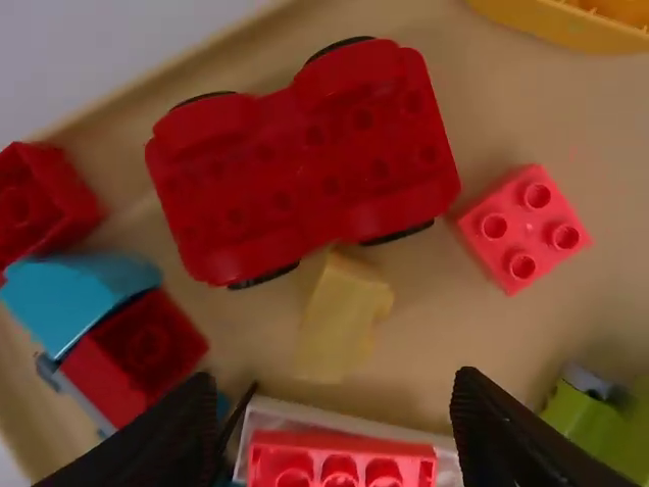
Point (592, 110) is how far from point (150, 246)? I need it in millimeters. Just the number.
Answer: 177
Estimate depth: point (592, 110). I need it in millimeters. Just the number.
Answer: 144
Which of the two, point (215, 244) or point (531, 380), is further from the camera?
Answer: point (531, 380)
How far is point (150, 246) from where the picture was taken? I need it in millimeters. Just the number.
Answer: 163
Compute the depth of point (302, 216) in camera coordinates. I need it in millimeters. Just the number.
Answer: 131
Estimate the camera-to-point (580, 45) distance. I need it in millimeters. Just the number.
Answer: 135
